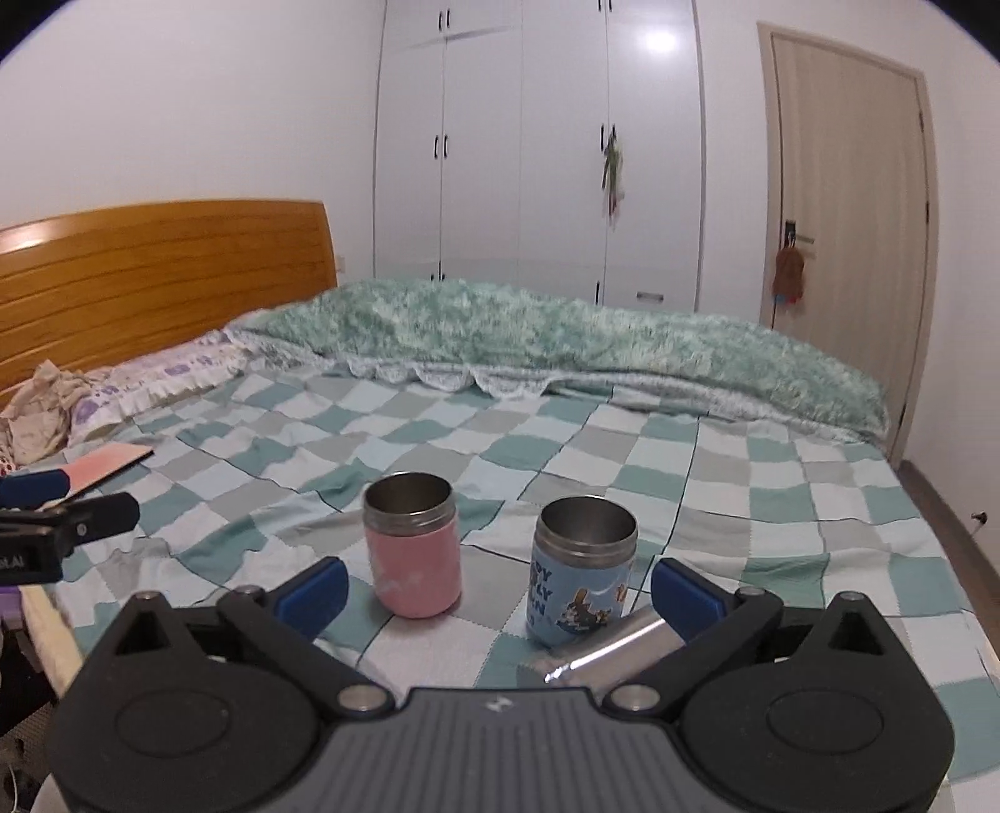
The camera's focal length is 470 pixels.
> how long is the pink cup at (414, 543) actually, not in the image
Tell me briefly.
Estimated 132mm.
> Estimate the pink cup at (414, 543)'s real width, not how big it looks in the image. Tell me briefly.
roughly 77mm
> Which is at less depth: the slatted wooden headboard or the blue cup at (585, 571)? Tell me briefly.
Closer: the blue cup
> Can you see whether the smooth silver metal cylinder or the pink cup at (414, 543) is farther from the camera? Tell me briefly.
The pink cup.
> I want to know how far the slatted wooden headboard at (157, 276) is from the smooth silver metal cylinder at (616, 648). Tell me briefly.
roughly 1681mm
